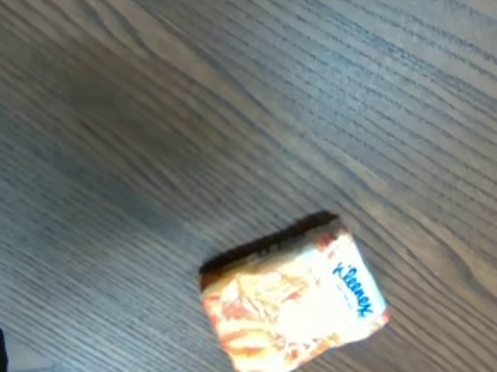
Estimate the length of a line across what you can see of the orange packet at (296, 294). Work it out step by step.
Physical size ≈ 7.3 cm
Endpoints: (214, 331), (365, 264)
Apparent size = √((365 − 214)² + (331 − 264)²) = 165 px
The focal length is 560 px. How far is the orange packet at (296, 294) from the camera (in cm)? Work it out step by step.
Depth = focal length × physical size / apparent size = 560 × 7.3 / 165 = 24.8 cm
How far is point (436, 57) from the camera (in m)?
0.263
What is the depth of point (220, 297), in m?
0.244
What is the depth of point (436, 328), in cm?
29.2
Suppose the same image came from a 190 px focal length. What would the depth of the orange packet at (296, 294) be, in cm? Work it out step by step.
Depth = focal length × physical size / apparent size = 190 × 7.3 / 165 = 8.4 cm
